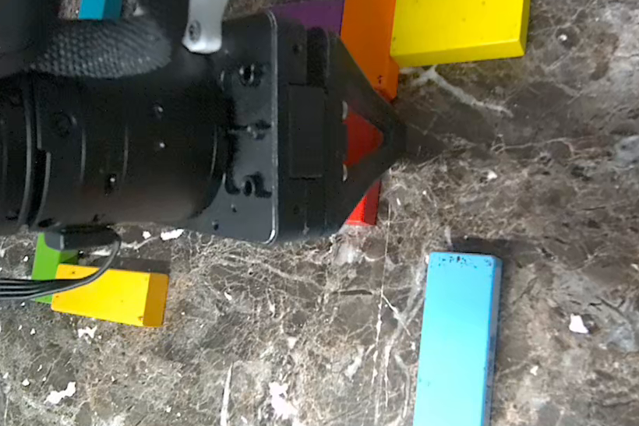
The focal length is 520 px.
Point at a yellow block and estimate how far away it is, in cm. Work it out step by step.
Location: (464, 21)
Opposite edges: (393, 26), (528, 13)
Apparent size = √((528 − 393)² + (26 − 13)²) = 136 px
True size ≈ 6.1 cm
Distance from the camera = focal length × true size ÷ apparent size = 520 × 6.1 ÷ 136 = 23.3 cm
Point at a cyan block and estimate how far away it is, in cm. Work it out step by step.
Location: (458, 332)
Opposite edges: (418, 367), (490, 374)
Apparent size = √((490 − 418)² + (374 − 367)²) = 72 px
True size ≈ 2.9 cm
Distance from the camera = focal length × true size ÷ apparent size = 520 × 2.9 ÷ 72 = 20.9 cm
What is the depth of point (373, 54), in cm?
25.5
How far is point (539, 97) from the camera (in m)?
0.23
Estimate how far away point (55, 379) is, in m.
0.36
